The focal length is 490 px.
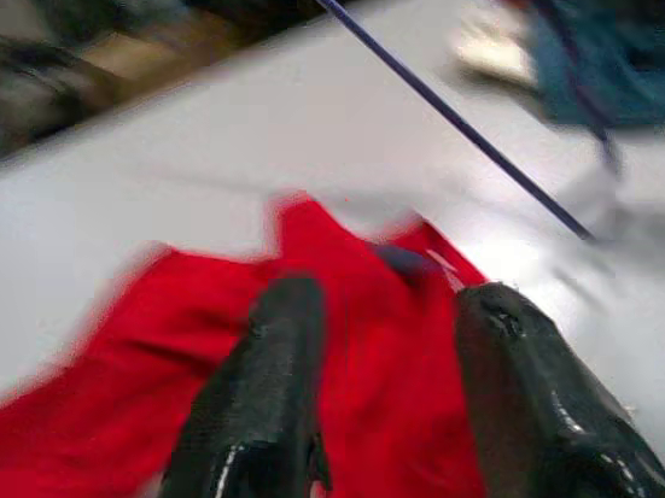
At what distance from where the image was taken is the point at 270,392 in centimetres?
6.3

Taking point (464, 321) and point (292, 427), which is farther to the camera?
point (464, 321)

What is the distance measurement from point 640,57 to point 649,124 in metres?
0.071

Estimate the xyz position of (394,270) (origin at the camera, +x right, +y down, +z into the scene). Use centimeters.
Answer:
(3.4, 1.2, 27.2)

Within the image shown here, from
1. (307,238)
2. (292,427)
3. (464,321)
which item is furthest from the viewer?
(307,238)

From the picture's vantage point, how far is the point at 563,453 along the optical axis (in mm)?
57

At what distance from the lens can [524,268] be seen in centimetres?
32.9

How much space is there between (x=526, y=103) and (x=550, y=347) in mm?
490

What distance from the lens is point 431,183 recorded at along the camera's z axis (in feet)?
1.357

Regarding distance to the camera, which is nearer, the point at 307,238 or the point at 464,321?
the point at 464,321

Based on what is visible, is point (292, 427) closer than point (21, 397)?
Yes

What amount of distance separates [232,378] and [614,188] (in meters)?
0.390

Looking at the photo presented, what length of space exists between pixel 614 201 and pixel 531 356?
352mm

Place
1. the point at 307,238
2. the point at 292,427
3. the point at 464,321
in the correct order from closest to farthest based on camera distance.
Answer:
the point at 292,427
the point at 464,321
the point at 307,238

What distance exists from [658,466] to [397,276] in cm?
21.4

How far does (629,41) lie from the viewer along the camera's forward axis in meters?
0.460

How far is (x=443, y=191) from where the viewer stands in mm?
402

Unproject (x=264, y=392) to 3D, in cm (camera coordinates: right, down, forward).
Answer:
(-0.9, 1.8, 6.3)

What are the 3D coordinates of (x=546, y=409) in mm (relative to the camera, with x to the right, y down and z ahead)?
(27, 20, 61)

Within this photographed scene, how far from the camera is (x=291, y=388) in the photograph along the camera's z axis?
0.212 feet

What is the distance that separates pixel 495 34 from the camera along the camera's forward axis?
561 millimetres

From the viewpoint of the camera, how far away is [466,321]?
0.088 meters

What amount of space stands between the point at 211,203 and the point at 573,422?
41.9 cm
